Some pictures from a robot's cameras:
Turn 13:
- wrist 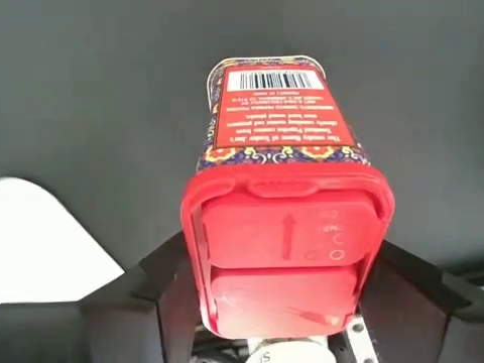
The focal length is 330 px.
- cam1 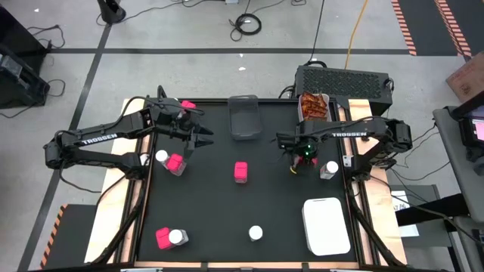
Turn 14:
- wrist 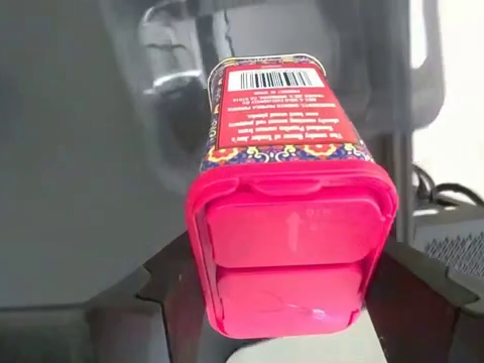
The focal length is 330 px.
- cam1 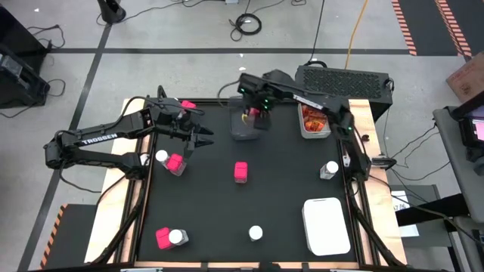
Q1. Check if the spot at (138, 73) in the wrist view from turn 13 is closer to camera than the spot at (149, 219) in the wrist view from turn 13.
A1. Yes.

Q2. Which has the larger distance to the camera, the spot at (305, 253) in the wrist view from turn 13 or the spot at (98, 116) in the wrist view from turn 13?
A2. The spot at (98, 116) in the wrist view from turn 13.

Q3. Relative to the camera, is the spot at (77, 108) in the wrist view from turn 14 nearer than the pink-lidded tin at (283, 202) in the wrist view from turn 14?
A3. No.

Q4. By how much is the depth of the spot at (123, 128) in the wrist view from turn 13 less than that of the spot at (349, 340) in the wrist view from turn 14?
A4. 3.7 inches.

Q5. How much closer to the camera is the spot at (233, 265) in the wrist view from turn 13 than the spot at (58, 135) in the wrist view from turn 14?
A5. 6.9 inches.

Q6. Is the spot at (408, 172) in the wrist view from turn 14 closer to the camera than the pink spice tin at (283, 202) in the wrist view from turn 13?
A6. No.

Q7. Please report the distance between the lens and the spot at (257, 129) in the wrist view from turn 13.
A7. 3.3 inches.

